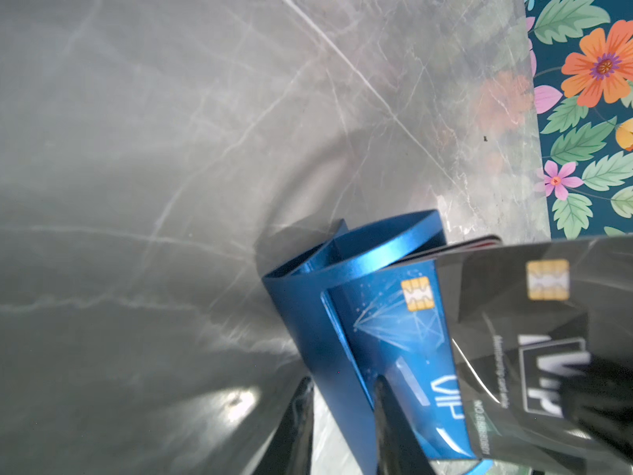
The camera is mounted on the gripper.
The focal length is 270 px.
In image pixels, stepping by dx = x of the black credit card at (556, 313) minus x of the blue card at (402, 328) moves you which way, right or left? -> right
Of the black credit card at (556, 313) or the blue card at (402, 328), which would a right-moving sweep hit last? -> the black credit card
